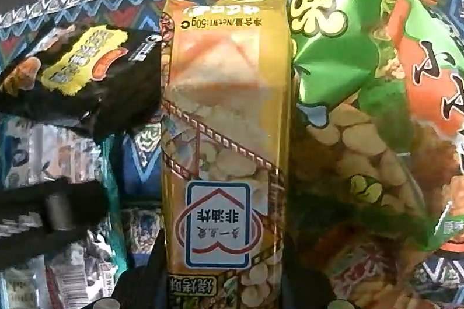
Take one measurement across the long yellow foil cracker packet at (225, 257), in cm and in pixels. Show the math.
Physical size ≈ 3.1 cm
Opposite edges: (168, 257), (280, 258)
Size in the image = √((280 - 168)² + (258 - 257)²) = 112 px
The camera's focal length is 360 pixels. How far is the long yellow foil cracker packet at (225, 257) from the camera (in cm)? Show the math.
Distance from the camera = focal length × physical size / size in the image = 360 × 3.1 / 112 = 10.0 cm
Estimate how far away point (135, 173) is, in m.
0.207
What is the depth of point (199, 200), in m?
0.096
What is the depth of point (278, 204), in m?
0.096
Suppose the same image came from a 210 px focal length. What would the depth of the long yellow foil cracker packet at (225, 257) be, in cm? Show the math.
Distance from the camera = focal length × physical size / size in the image = 210 × 3.1 / 112 = 5.8 cm
